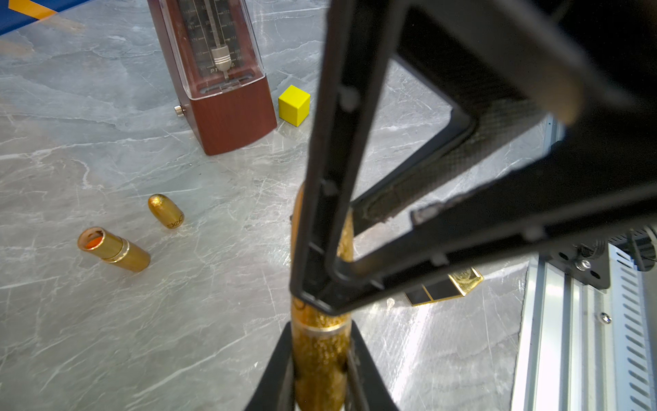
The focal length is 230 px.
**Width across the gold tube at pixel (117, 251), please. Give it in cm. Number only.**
2.0

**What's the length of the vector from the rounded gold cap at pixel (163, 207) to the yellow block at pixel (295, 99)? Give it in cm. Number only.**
18.0

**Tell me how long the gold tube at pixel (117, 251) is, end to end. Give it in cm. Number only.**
5.7

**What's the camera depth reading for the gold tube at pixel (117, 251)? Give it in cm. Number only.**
17.2

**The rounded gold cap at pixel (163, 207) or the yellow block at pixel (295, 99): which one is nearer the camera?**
rounded gold cap

